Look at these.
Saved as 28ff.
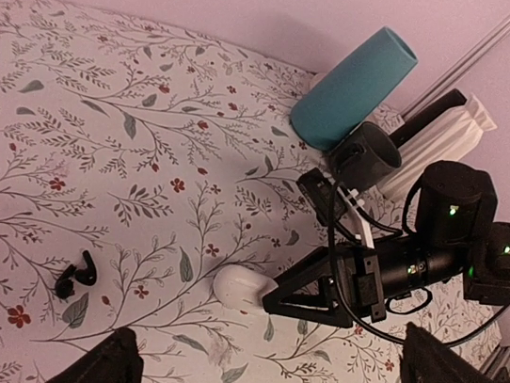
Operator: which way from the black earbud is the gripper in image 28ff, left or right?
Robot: right
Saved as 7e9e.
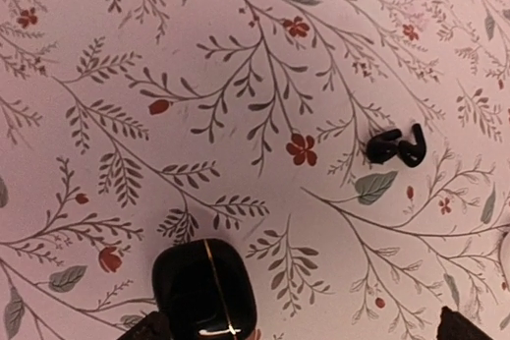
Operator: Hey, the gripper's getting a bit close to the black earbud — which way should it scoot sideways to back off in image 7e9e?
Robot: left
